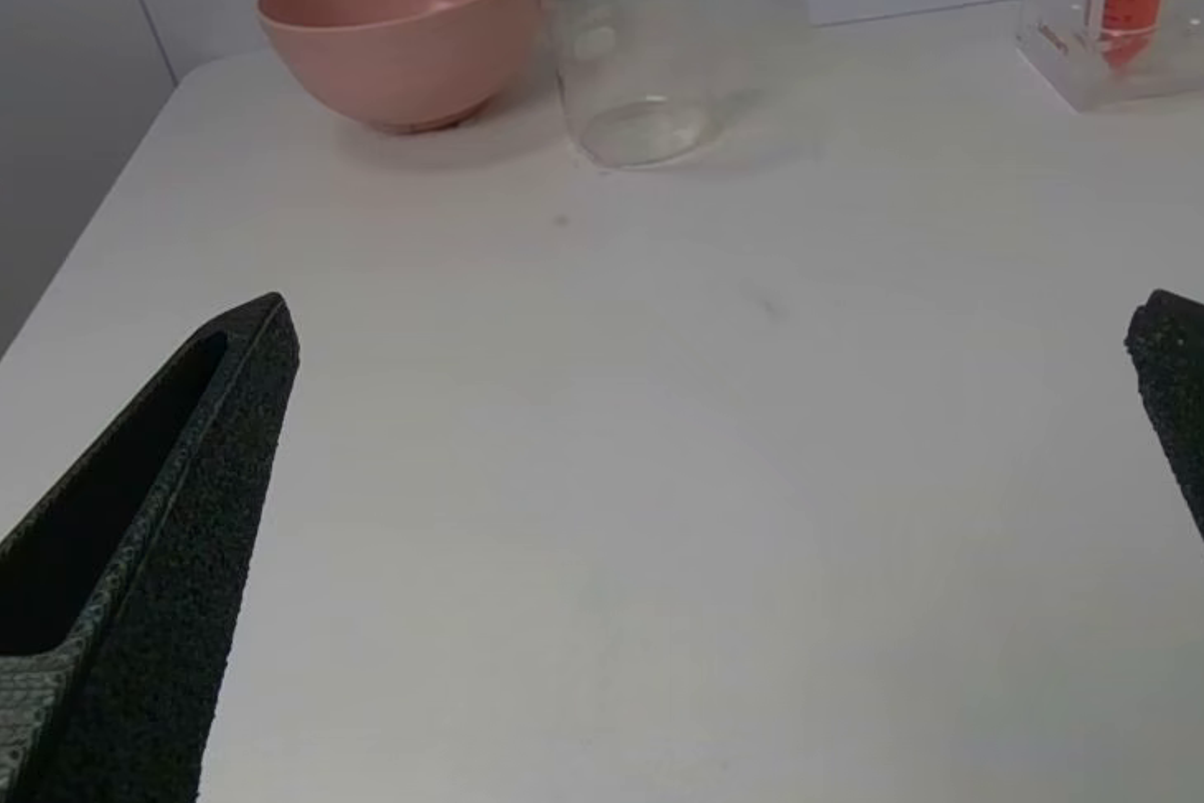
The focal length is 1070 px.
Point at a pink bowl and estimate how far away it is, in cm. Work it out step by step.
Location: (378, 55)
Opposite edges: (274, 49), (538, 16)
Size in pixels = √((538 − 274)² + (49 − 16)²) = 266 px
Actual size ≈ 12.9 cm
Distance from the camera = focal length × actual size / size in pixels = 1070 × 12.9 / 266 = 51.9 cm
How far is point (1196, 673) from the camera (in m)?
0.267
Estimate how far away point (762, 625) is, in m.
0.297
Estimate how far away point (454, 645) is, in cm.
30.7
